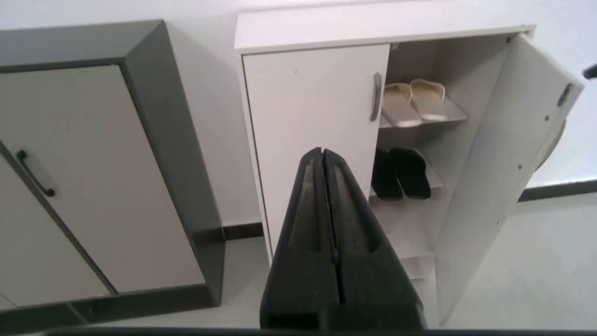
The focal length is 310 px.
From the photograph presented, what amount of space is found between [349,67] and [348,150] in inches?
5.93

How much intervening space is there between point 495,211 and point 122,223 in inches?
27.56

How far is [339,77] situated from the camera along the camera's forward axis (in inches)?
18.62

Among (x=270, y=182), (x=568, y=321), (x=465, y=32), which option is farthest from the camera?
(x=568, y=321)

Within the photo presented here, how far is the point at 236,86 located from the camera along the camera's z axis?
712mm

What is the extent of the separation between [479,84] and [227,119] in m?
0.550

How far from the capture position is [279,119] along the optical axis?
50.5 centimetres

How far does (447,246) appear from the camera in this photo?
722mm

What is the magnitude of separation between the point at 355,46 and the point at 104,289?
75.7cm

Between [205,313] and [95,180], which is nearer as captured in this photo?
[95,180]

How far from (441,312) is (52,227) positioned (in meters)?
0.903

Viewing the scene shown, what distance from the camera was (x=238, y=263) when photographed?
93.2 cm

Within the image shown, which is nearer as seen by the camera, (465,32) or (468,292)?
(465,32)

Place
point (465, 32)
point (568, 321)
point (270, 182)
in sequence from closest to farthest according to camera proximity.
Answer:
1. point (465, 32)
2. point (270, 182)
3. point (568, 321)

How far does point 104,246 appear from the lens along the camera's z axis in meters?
0.628

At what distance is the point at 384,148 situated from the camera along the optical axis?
2.683ft

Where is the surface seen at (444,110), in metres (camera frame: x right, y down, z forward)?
(0.296, -0.123, 0.612)

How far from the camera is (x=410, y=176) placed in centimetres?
71.4

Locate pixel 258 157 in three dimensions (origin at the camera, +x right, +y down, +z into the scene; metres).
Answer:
(-0.069, -0.026, 0.546)

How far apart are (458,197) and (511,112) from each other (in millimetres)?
228

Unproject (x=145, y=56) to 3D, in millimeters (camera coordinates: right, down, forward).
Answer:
(-251, -189, 498)

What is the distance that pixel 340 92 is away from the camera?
488 millimetres

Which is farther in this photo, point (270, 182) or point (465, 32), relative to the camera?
point (270, 182)
